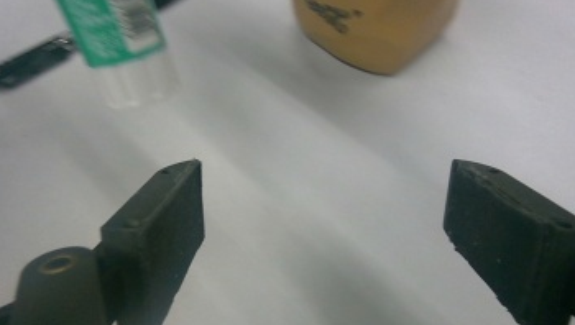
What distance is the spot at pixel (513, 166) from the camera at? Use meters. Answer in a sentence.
From the lens, the spot at pixel (513, 166) is about 0.149 m away.
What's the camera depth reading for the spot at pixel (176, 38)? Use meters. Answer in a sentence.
From the lens, the spot at pixel (176, 38) is about 0.219 m away.
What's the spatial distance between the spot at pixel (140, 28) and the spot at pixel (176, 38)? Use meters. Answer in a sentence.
The spot at pixel (176, 38) lies at a distance from the spot at pixel (140, 28) of about 0.131 m.
